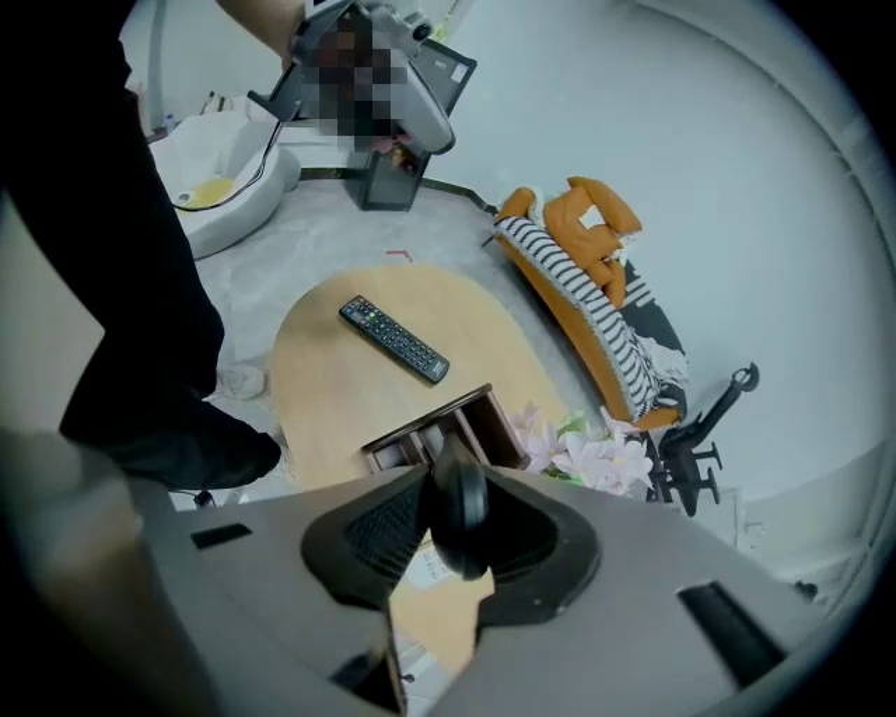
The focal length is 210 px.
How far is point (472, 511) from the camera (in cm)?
7.2
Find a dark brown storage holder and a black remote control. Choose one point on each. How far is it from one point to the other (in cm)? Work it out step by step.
Dark brown storage holder: at (473, 416), depth ≈ 25.7 cm
Black remote control: at (359, 312), depth ≈ 31.0 cm
Gap in the image plane ≈ 22.4 cm
Depth gap = 31.0 - 25.7 = 5.3 cm
Total distance = √(gap in the image plane² + depth gap²) = √(22.4² + 5.3²) = 23.0 cm
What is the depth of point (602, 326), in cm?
103.0
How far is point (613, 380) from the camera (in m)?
1.02
